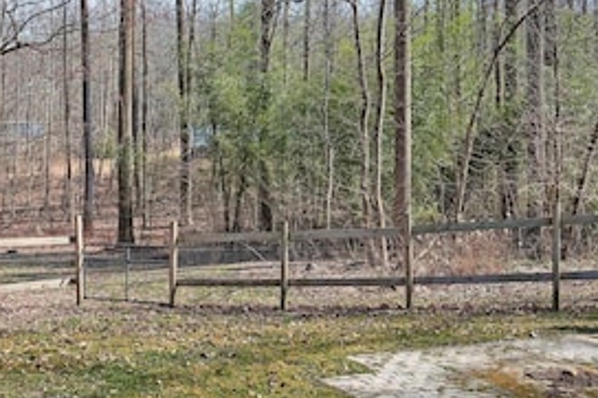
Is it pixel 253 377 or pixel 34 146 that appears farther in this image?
pixel 34 146

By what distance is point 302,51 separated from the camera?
23.4 m

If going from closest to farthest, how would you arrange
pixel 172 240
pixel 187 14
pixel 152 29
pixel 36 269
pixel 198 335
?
pixel 198 335, pixel 172 240, pixel 36 269, pixel 187 14, pixel 152 29

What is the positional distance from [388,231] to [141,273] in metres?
6.87

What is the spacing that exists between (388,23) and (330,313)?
10.6 meters

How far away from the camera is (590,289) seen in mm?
11481

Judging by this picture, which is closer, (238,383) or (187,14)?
(238,383)

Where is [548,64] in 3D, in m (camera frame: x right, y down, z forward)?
(4.94, -2.66, 16.19)

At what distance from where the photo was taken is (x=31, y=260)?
63.9 ft

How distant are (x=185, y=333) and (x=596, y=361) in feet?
13.7

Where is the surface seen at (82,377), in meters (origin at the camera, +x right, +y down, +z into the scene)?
(-1.82, 1.49, 6.58)

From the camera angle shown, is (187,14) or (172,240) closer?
(172,240)

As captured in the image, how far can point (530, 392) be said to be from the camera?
20.3 ft

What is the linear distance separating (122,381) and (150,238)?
802 inches

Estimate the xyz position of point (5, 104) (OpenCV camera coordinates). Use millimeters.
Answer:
(-14353, -4613, 38225)

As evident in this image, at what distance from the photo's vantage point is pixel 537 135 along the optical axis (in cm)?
1473

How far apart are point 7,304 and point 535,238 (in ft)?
32.2

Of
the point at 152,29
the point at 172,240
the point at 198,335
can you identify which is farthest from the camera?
the point at 152,29

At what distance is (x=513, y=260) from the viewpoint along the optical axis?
14376 millimetres

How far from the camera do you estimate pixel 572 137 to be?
1496 cm

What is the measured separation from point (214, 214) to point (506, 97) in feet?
36.8

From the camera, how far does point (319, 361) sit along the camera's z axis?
7207mm

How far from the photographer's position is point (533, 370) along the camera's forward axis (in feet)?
22.4
